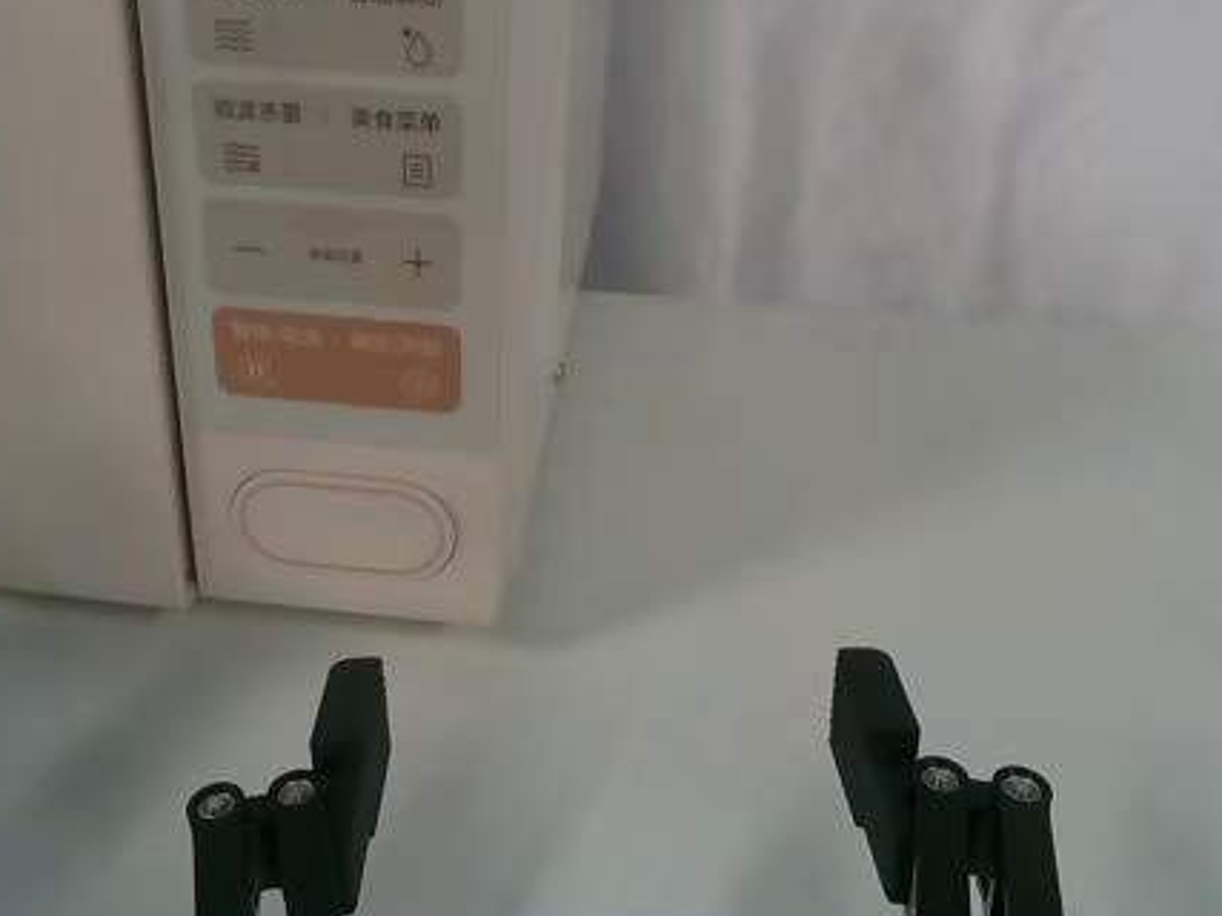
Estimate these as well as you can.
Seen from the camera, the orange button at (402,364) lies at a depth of 260 millimetres.
